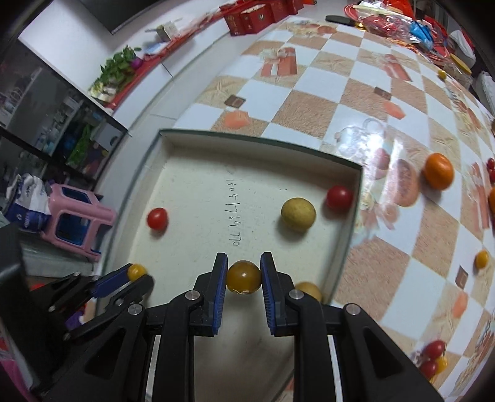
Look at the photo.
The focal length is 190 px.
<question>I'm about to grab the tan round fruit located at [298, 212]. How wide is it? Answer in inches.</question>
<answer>Roughly 1 inch</answer>
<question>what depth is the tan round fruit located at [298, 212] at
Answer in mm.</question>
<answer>Roughly 135 millimeters</answer>
